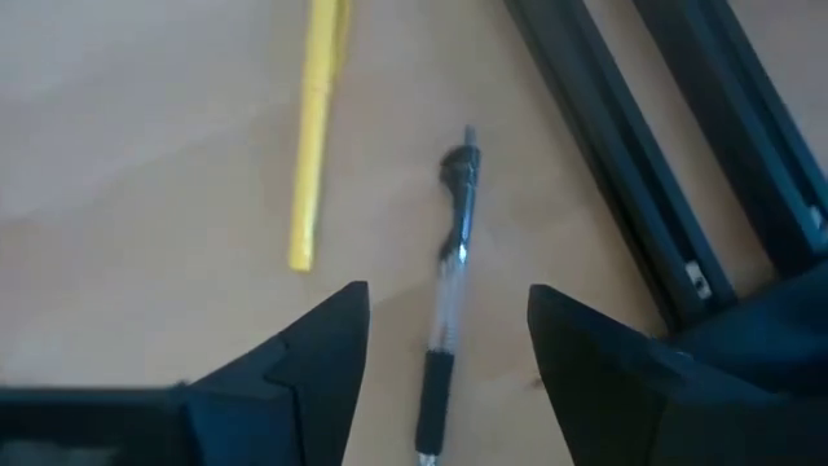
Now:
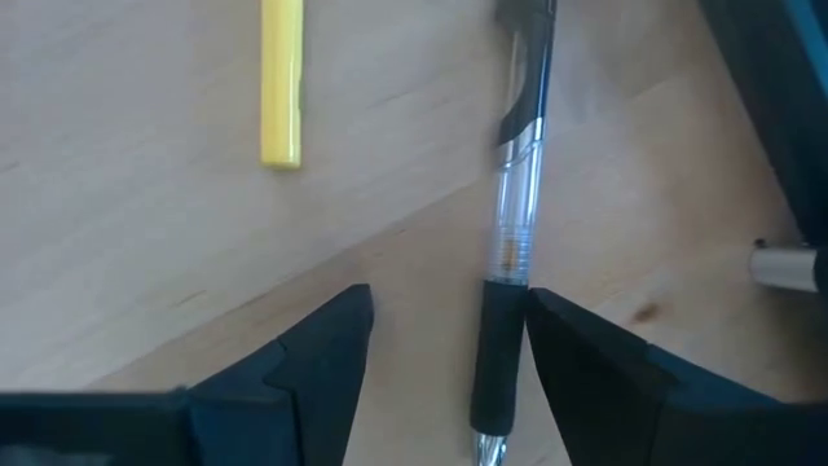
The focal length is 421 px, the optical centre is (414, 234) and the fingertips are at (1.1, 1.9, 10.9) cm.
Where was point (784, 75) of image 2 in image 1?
[638, 222]
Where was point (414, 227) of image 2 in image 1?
[382, 311]
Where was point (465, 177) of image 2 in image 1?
[417, 279]
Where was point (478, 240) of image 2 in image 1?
[424, 323]
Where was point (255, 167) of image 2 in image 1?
[283, 268]
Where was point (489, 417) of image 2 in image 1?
[430, 441]
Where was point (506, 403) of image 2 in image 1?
[439, 431]
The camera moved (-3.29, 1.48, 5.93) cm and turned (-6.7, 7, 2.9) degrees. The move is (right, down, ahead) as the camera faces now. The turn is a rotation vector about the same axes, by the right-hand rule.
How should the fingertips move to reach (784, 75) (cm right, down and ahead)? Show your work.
Same point in image 1: (638, 222)
Lens distortion: small
Corrected for the turn = (638, 222) rotated by (6.7, -7, -2.9) degrees = (576, 165)
Disparity in x = 576 - 784 = -208 px
Pixels from centre = 576 - 414 = 162 px
Depth = (focal length * move right - pixels from centre * move ahead) / disparity = (421 * (-3.29) - 162 * 5.93) / (-208) = (-1385.09 - 960.66) / (-208) = -2345.75 / (-208) = 11.3 cm
Right of the camera ≈ 10.1 cm
Down from the camera ≈ -4.3 cm
From the fingertips = (right, down, depth) - fingertips = (10.1, -4.3, 11.3) - (1.1, 1.9, 10.9) = (9.0, -6.2, 0.4) cm
Is that point where the fingertips would close? no
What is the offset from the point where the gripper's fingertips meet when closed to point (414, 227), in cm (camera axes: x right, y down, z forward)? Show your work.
Same point in image 1: (382, 311)
Lens distortion: small
Corrected for the turn = (382, 311) rotated by (6.7, -7, -2.9) degrees = (333, 265)
Disparity in x = 333 - 414 = -81 px
Pixels from centre = 333 - 414 = -81 px
Depth = (focal length * move right - pixels from centre * move ahead) / disparity = (421 * (-3.29) - (-81) * 5.93) / (-81) = (-1385.09 - (-480.33)) / (-81) = -904.76 / (-81) = 11.2 cm
Right of the camera = (x - centre x) * depth / focal length = (414 - 414) * 11.2 / 421 = 0.0 cm
Down from the camera = (y - centre y) * depth / focal length = (227 - 234) * 11.2 / 421 = -0.2 cm
From the fingertips = (right, down, depth) - fingertips = (0.0, -0.2, 11.2) - (1.1, 1.9, 10.9) = (-1.1, -2.1, 0.3) cm
Is that point where the fingertips would close? no
